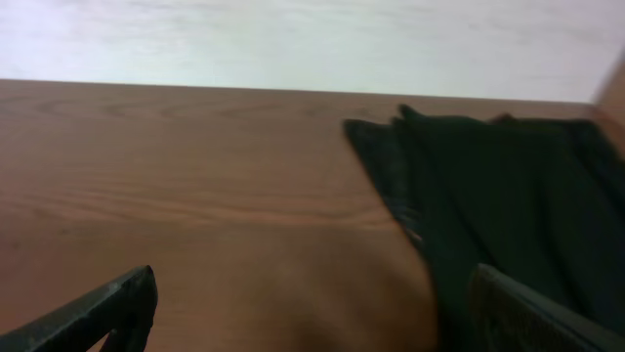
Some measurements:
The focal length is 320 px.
Question: Judge whether the plain black garment at x=508, y=197 lies more than 20 cm away from the camera. Write 1 for yes and 0 for no.
Answer: 1

Question: Judge whether the spot at x=500, y=147 lies more than 71 cm away from the camera. Write 1 for yes and 0 for no.
Answer: 0

Question: Judge whether the spot at x=605, y=257 lies more than 20 cm away from the camera. Write 1 for yes and 0 for no.
Answer: 1

